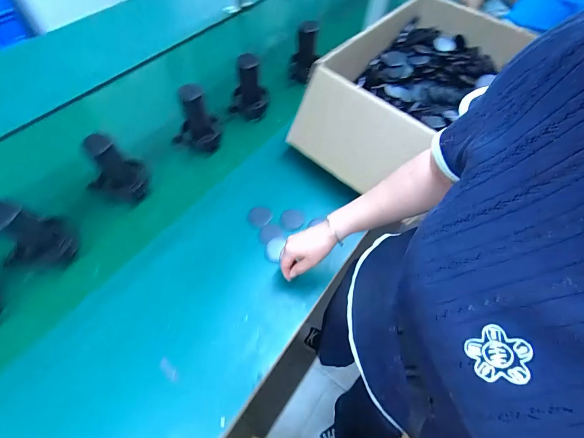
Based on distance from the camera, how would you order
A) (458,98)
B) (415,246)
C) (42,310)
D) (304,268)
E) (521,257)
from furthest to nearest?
(458,98), (42,310), (304,268), (415,246), (521,257)

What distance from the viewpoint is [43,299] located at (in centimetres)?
61.3

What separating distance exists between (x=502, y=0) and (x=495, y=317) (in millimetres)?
1471

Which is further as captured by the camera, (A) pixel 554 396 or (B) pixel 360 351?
(B) pixel 360 351

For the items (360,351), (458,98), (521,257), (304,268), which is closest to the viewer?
(521,257)

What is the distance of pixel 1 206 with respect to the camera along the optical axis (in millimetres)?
491

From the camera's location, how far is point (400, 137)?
80.2cm

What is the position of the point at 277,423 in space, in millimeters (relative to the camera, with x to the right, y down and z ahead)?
(-50, 716, 1084)

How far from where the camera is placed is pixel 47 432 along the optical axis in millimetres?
532

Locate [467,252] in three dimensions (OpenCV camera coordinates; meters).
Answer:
(0.128, 0.024, 0.225)

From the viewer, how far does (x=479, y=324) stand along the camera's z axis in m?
0.219

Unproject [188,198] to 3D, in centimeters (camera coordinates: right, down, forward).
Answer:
(-24.8, -4.9, 74.4)

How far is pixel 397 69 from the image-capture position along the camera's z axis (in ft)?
2.680

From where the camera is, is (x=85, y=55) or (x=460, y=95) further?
(x=85, y=55)

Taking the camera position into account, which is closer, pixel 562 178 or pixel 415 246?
pixel 562 178

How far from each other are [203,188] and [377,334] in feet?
1.715

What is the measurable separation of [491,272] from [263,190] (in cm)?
60.2

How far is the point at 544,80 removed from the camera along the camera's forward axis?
0.654 ft

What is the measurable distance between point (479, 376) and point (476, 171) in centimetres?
14.4

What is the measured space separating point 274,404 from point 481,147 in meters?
1.190

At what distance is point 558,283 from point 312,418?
3.746ft

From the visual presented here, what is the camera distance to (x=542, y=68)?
20.3cm

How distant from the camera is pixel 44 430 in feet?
1.748
